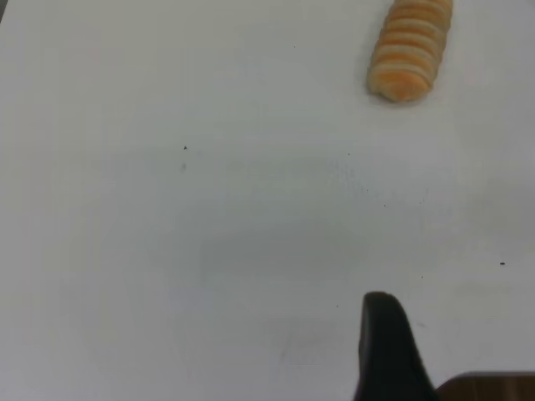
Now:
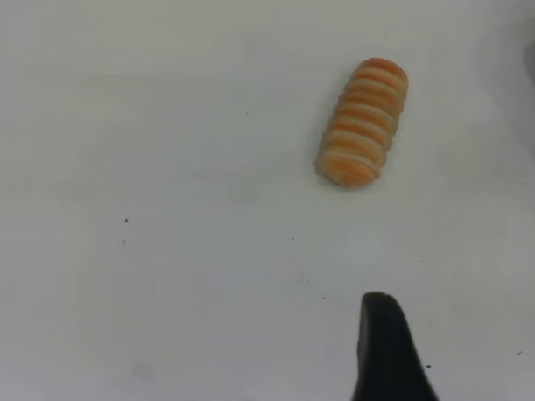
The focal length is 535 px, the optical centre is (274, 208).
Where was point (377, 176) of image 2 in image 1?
[430, 87]
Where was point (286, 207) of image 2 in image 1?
[340, 125]
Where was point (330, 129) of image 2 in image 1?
[378, 47]
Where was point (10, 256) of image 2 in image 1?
[80, 182]
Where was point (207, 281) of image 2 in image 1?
[267, 195]
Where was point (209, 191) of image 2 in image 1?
[263, 116]
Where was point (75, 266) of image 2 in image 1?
[141, 188]
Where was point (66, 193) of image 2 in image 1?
[128, 126]
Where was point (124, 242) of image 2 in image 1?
[185, 165]
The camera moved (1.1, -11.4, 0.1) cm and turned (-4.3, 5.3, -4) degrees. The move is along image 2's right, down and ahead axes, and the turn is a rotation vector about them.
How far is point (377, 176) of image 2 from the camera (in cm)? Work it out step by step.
Match in image 1: (430, 87)
Lens distortion: small
Without the rotation = (430, 87) rotated by (4.3, -5.3, 4) degrees = (389, 57)
Disparity in y = 57 - 176 = -119 px
Pixels from centre = 57 - 208 = -151 px
Depth = (focal length * move down - pixels from centre * move ahead) / disparity = (535 * (-11.4) - (-151) * 0.1) / (-119) = (-6099 - (-15.1)) / (-119) = -6083.9 / (-119) = 51.1 cm
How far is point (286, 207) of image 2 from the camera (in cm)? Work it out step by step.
Match in image 1: (340, 125)
Lens distortion: small
Without the rotation = (340, 125) rotated by (4.3, -5.3, 4) degrees = (298, 87)
Disparity in y = 87 - 207 = -120 px
Pixels from centre = 87 - 208 = -121 px
Depth = (focal length * move down - pixels from centre * move ahead) / disparity = (535 * (-11.4) - (-121) * 0.1) / (-120) = (-6099 - (-12.1)) / (-120) = -6086.9 / (-120) = 50.7 cm
